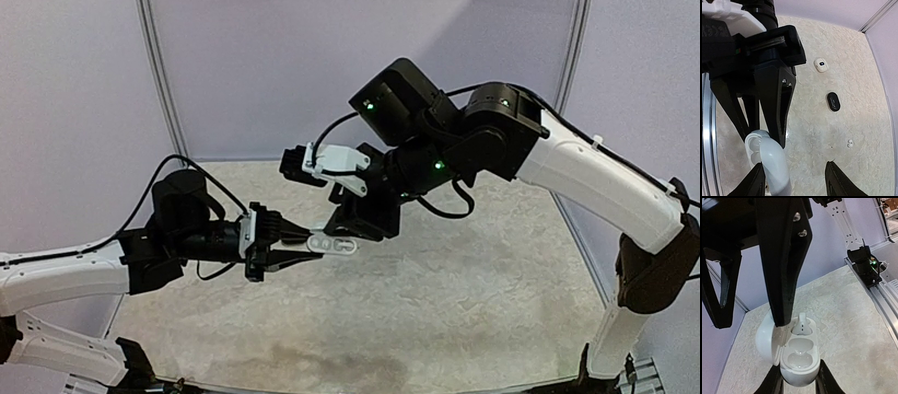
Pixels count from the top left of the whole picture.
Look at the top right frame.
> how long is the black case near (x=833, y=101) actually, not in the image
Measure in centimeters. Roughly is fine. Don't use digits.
seven centimetres
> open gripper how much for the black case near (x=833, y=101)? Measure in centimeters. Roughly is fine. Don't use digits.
four centimetres
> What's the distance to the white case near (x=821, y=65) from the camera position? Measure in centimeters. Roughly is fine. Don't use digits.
forty-eight centimetres
